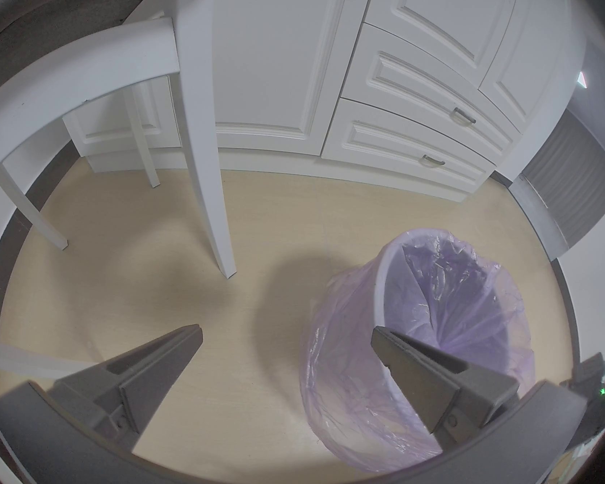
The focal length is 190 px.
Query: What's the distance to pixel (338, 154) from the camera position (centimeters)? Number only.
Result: 51.9
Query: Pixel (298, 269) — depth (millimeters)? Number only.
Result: 413
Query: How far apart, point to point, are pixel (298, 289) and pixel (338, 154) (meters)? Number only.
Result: 0.396
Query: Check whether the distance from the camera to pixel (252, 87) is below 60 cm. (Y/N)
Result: Y
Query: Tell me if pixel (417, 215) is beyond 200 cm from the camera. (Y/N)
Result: N
